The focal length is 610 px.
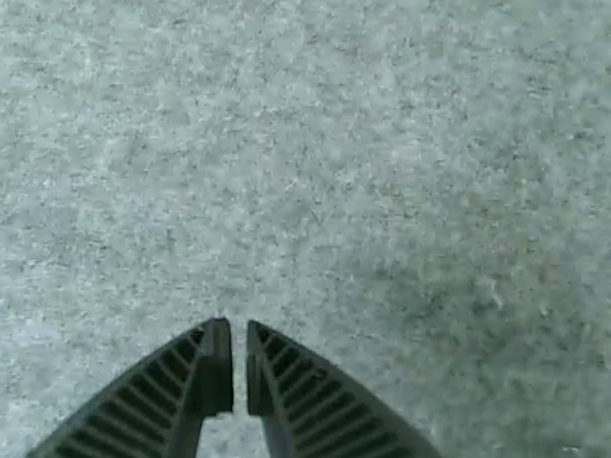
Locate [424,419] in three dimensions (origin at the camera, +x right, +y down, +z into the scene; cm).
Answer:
(4.4, 7.1, 23.1)

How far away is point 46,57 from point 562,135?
0.714 feet

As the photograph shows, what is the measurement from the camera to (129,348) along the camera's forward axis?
0.230 m

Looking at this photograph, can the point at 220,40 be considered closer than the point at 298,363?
No

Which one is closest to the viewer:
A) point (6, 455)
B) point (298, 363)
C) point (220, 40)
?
point (298, 363)

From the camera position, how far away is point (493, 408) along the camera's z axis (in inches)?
9.18

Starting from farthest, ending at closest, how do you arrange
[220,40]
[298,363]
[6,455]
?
[220,40] > [6,455] > [298,363]

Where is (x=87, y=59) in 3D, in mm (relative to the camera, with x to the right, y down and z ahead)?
(-92, -72, 256)

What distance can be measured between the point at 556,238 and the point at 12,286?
21.4cm

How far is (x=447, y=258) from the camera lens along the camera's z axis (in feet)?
0.804

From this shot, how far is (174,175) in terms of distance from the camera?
24.6cm

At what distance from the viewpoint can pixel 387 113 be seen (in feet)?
0.848

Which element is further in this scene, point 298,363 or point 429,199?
point 429,199

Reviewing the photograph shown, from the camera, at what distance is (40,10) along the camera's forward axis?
26.1 cm

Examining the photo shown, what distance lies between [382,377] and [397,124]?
4.04 inches

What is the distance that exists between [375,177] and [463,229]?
40 millimetres

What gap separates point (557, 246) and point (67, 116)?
0.205m

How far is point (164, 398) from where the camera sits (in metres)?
0.107

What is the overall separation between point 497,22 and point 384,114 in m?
0.065

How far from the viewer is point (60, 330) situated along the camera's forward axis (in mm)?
230

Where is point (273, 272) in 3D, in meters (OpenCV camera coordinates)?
(-0.013, 0.017, 0.240)

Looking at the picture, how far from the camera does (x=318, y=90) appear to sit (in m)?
0.257
